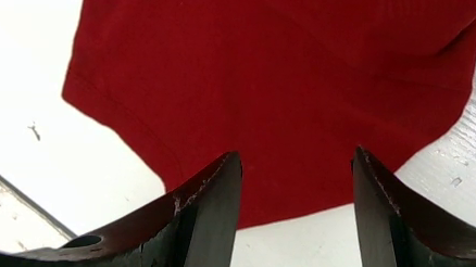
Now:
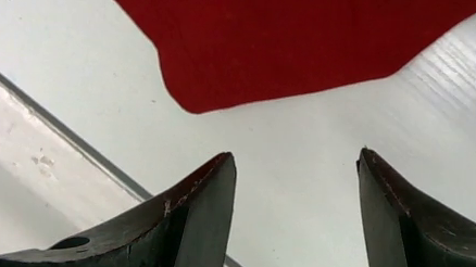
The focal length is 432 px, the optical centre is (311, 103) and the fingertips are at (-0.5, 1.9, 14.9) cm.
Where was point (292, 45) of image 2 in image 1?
[274, 177]
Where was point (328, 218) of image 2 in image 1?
out of view
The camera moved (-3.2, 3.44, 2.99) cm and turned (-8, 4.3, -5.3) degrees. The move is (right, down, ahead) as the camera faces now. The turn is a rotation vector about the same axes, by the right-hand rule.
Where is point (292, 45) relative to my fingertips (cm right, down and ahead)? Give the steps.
Match in image 1: (274, 177)
Lens distortion: small
Corrected for the turn = (274, 177) rotated by (8, -4.3, 5.3) degrees = (238, 111)
Shift in y = 111 - 45 = 66 px
Pixels from centre = 111 - 103 = 8 px
Depth = (focal length * move down - pixels from centre * move ahead) / shift = (432 * 3.44 - 8 * 2.99) / 66 = (1486.08 - 23.92) / 66 = 1462.16 / 66 = 22.2 cm
Right of the camera = (x - centre x) * depth / focal length = (292 - 311) * 22.2 / 432 = -1.0 cm
Down from the camera = (y - centre y) * depth / focal length = (45 - 103) * 22.2 / 432 = -3.0 cm
From the fingertips = (right, down, depth) - fingertips = (-1.0, -3.0, 22.2) - (-0.5, 1.9, 14.9) = (-0.5, -4.9, 7.3) cm
If I closed now, would that point be between the fingertips? no
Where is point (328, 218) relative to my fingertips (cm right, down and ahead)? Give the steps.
Match in image 1: out of view, so can't triangulate
Depth ≈ 27.4 cm
Right of the camera = (x - centre x) * depth / focal length = (328 - 311) * 27.4 / 432 = 1.1 cm
Down from the camera = (y - centre y) * depth / focal length = (218 - 103) * 27.4 / 432 = 7.3 cm
From the fingertips = (right, down, depth) - fingertips = (1.1, 7.3, 27.4) - (-0.5, 1.9, 14.9) = (1.6, 5.4, 12.5) cm
If I closed now, would that point be between the fingertips? no
